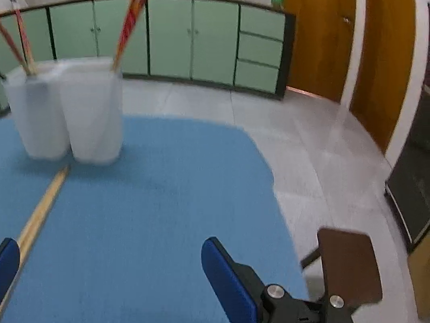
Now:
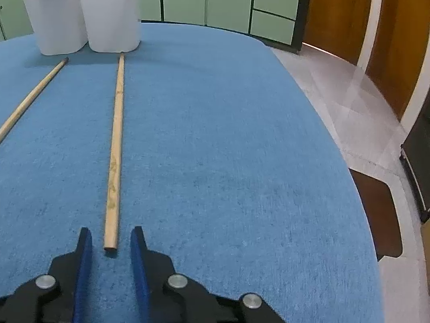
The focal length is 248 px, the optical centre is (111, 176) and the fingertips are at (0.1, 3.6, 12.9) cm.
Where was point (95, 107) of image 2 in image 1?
[78, 242]
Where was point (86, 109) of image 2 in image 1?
[70, 243]
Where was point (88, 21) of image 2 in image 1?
[71, 133]
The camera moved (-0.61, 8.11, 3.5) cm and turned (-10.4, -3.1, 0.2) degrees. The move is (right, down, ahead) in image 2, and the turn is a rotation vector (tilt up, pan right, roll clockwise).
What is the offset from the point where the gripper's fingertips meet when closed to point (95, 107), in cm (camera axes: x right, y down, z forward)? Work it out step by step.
Same point in image 1: (78, 242)
Lens distortion: small
Corrected for the turn = (78, 242) rotated by (10.4, 3.1, -0.2) degrees = (93, 195)
Disparity in y = 195 − 107 = 88 px
Pixels from centre = 195 − 176 = 19 px
Depth = (focal length × move down − pixels from centre × move ahead) ÷ disparity = (248 × 8.11 − 19 × 3.5) ÷ 88 = (2011.28 − 66.5) ÷ 88 = 1944.78 ÷ 88 = 22.1 cm
Right of the camera ≈ -1.4 cm
Down from the camera ≈ -6.4 cm
From the fingertips = (right, down, depth) − fingertips = (-1.4, -6.4, 22.1) − (0.1, 3.6, 12.9) = (-1.5, -10.0, 9.2) cm
Between the fingers? no
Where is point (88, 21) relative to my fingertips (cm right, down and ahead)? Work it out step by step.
Same point in image 1: (71, 133)
Lens distortion: too large to triangulate
Estimated depth ≈ 26.3 cm
Right of the camera ≈ -2.8 cm
Down from the camera ≈ -19.3 cm
From the fingertips = (right, down, depth) − fingertips = (-2.8, -19.3, 26.3) − (0.1, 3.6, 12.9) = (-2.9, -22.9, 13.4) cm
Between the fingers? no
